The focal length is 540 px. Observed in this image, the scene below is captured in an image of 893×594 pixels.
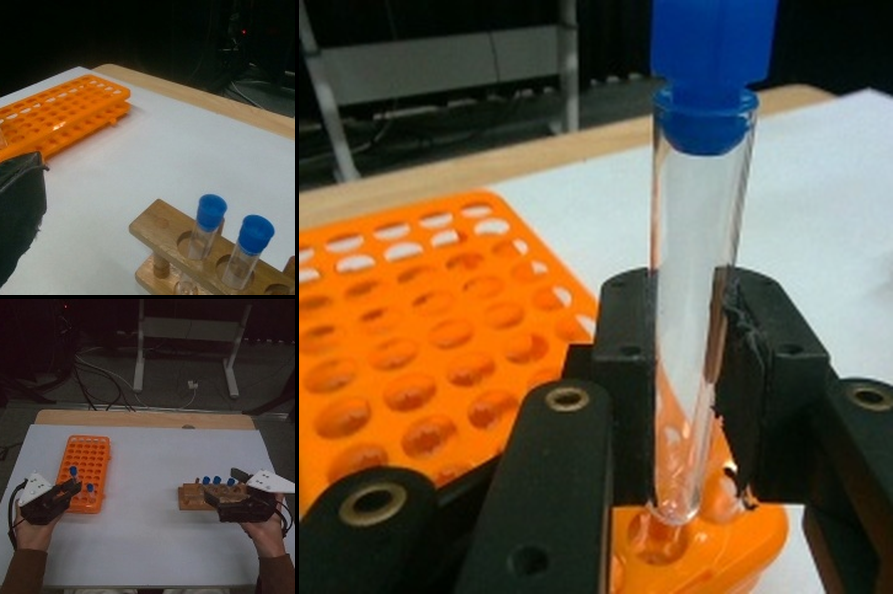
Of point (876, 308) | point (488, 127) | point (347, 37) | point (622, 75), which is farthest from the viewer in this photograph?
point (622, 75)

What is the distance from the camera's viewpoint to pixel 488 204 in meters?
0.305

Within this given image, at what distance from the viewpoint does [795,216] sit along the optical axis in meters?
0.392

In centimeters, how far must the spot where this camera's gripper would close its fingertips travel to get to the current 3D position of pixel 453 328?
13.8

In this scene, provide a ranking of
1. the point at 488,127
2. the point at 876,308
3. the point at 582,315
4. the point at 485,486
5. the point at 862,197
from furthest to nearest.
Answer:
the point at 488,127
the point at 862,197
the point at 876,308
the point at 582,315
the point at 485,486

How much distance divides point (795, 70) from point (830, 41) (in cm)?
12.7

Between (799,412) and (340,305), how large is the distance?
0.212 m

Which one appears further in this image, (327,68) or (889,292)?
(327,68)

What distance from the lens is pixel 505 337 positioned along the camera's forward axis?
0.721ft

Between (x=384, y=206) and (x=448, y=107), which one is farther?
(x=448, y=107)

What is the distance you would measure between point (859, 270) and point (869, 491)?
1.047 ft

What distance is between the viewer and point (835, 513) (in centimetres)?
7.1

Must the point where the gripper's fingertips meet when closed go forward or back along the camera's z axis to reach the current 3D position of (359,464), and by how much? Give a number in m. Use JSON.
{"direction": "forward", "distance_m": 0.067}

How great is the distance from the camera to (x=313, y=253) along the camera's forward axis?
0.265 metres

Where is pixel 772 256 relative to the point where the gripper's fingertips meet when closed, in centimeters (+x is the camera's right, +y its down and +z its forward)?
(10.0, -3.5, 23.9)

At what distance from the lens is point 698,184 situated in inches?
2.56

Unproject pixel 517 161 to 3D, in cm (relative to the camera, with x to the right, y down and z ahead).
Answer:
(-7.0, -12.2, 49.5)

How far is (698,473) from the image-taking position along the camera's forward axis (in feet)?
0.323

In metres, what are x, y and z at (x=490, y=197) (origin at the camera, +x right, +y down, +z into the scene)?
(-0.058, -0.056, 0.308)

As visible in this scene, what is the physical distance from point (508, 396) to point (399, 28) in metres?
1.899

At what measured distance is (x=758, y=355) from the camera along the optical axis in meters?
0.076

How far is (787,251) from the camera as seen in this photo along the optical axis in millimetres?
357

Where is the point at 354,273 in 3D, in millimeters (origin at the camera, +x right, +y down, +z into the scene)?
(-110, -11, 254)

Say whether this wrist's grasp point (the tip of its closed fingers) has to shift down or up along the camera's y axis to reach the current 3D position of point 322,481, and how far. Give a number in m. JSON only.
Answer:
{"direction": "down", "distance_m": 0.049}

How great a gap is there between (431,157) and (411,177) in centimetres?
151.5

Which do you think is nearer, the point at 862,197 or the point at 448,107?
the point at 862,197

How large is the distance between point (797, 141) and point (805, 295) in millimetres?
242
